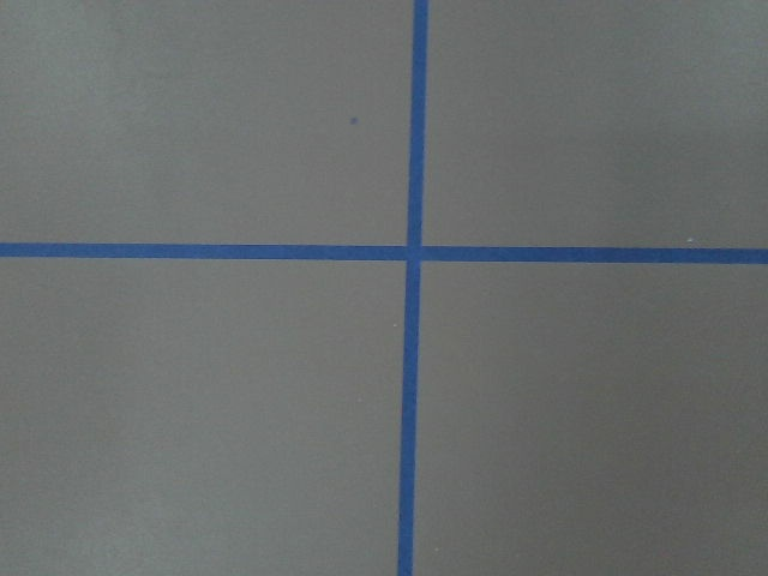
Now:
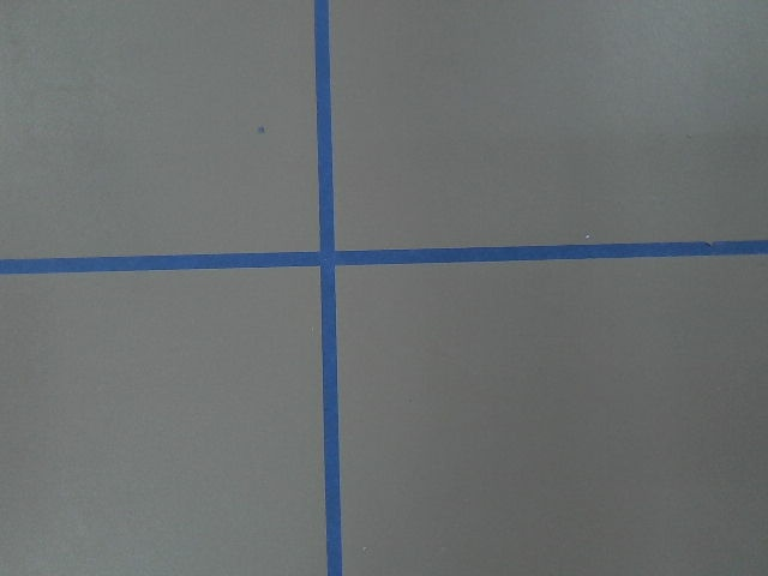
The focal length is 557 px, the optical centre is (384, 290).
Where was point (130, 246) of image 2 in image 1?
[220, 233]
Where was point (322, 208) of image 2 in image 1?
[410, 201]
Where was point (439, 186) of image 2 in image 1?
[533, 183]
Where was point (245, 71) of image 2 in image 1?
[340, 62]
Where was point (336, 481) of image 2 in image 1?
[413, 481]
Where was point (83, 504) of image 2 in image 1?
[163, 485]
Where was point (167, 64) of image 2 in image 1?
[263, 54]
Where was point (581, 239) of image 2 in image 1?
[682, 243]
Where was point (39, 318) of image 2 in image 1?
[129, 300]
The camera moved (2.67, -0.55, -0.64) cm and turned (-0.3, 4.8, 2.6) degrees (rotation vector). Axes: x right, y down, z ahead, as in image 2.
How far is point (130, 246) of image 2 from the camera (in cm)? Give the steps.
Match in image 1: (220, 233)
Lens distortion: small
Corrected for the turn = (220, 233) rotated by (0.3, -4.8, -2.6) degrees = (165, 237)
Shift in x = 165 - 130 = 35 px
Pixels from centre = 165 - 384 = -219 px
Depth = (focal length · move right - pixels from centre · move ahead) / shift = (557 · 2.67 - (-219) · (-0.64)) / 35 = (1487.19 - 140.16) / 35 = 1347.03 / 35 = 38.5 cm
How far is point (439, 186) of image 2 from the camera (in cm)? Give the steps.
Match in image 1: (533, 183)
Lens distortion: small
Corrected for the turn = (533, 183) rotated by (0.3, -4.8, -2.6) degrees = (479, 176)
Shift in x = 479 - 439 = 40 px
Pixels from centre = 479 - 384 = 95 px
Depth = (focal length · move right - pixels from centre · move ahead) / shift = (557 · 2.67 - 95 · (-0.64)) / 40 = (1487.19 - (-60.8)) / 40 = 1547.99 / 40 = 38.7 cm
